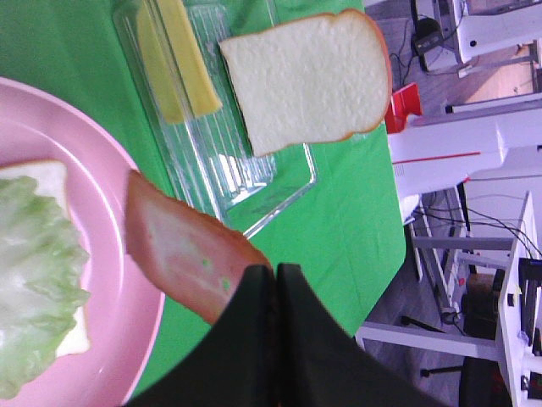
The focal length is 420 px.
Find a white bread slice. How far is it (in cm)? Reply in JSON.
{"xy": [311, 76], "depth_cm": 33.8}
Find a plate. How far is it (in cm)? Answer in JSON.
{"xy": [40, 126], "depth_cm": 22.7}
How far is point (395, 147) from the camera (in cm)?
181.1
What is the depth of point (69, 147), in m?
0.24
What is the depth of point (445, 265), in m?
3.05
